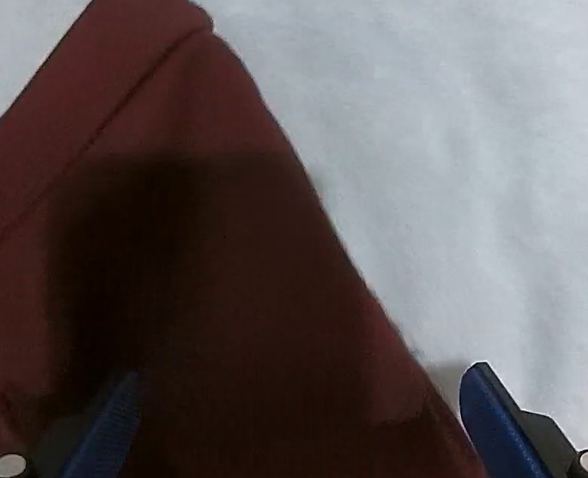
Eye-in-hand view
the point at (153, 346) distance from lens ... 158 mm
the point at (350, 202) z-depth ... 160 mm
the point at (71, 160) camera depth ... 163 mm
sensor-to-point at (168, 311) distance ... 158 mm
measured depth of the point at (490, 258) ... 154 mm
